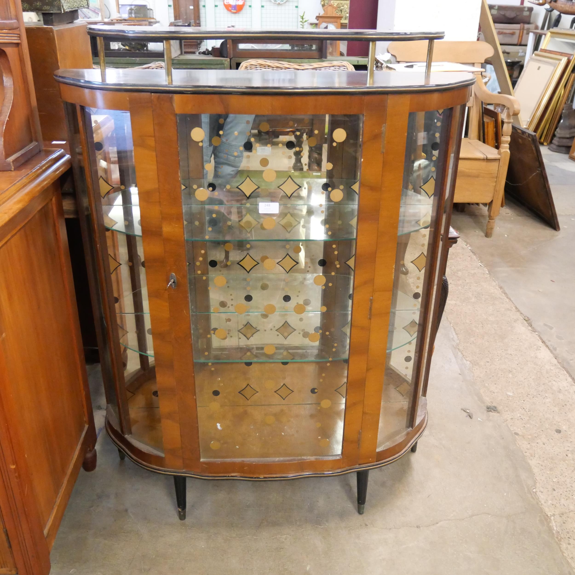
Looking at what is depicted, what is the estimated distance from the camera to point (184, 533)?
1.62 meters

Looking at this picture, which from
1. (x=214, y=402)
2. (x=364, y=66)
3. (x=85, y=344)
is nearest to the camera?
(x=214, y=402)

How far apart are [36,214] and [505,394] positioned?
72.9 inches

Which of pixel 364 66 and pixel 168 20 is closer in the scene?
pixel 364 66

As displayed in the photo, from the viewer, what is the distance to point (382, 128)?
1.20 metres

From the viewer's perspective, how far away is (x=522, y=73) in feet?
21.3

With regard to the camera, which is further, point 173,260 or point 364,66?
point 364,66

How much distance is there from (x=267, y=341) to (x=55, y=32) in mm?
1029

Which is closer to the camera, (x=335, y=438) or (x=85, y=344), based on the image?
(x=335, y=438)

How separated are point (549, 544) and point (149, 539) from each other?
1153 mm

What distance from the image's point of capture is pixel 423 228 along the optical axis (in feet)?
4.69

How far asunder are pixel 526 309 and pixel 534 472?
1.24 metres

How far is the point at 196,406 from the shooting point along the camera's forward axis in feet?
4.88

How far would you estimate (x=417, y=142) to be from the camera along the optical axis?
1.28 m

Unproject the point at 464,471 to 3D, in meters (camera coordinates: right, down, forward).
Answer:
(0.60, 0.62, 1.86)

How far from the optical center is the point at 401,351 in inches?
63.6

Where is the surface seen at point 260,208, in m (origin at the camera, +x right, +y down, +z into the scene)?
(-0.07, -0.19, 1.36)

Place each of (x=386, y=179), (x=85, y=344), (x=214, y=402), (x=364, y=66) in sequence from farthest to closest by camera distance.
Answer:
(x=364, y=66) → (x=85, y=344) → (x=214, y=402) → (x=386, y=179)

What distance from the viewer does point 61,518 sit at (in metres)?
1.49

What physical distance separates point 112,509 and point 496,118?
349 cm

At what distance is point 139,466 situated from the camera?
5.92 feet

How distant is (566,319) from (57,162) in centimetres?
251

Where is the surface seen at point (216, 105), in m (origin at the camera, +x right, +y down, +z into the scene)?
(-0.15, -0.38, 1.15)
